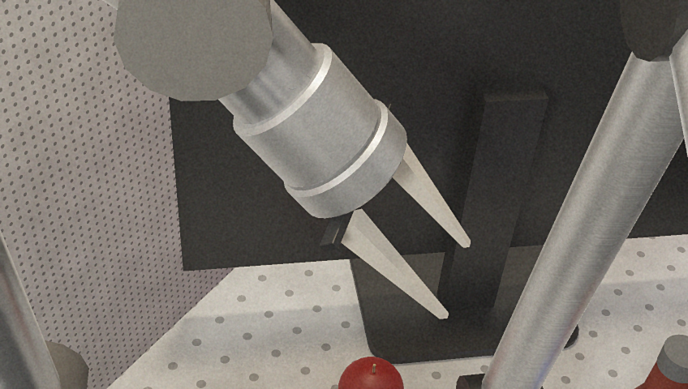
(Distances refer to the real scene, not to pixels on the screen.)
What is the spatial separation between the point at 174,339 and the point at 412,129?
1.056 ft

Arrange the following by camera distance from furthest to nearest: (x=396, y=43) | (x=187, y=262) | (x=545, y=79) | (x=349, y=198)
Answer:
(x=187, y=262)
(x=545, y=79)
(x=396, y=43)
(x=349, y=198)

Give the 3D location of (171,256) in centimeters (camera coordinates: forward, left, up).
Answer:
(137.2, 25.7, -9.2)

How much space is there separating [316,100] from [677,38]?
0.620 ft

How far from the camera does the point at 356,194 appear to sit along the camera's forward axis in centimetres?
52.5

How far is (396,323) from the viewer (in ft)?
3.063

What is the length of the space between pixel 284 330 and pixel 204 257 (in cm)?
11.9

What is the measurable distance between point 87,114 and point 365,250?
0.617 m

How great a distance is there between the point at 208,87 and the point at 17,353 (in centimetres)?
23.9

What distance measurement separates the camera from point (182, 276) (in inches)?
56.10

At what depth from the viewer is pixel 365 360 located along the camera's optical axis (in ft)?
2.772

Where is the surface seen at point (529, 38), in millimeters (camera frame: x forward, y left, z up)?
(762, -153, 129)

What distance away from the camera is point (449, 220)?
24.33 inches

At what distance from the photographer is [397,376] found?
839 millimetres

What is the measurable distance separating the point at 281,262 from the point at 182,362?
5.38 inches

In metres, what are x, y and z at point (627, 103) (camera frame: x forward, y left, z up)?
(0.458, -0.141, 0.045)

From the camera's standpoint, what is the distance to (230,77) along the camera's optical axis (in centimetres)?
47.6

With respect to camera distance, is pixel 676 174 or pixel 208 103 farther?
pixel 676 174

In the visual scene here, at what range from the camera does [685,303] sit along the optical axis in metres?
0.992

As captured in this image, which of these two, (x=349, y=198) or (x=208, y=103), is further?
(x=208, y=103)

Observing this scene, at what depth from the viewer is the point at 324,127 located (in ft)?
1.653

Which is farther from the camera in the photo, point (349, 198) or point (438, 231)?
point (438, 231)

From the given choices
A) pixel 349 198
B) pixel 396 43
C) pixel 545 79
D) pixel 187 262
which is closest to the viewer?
pixel 349 198
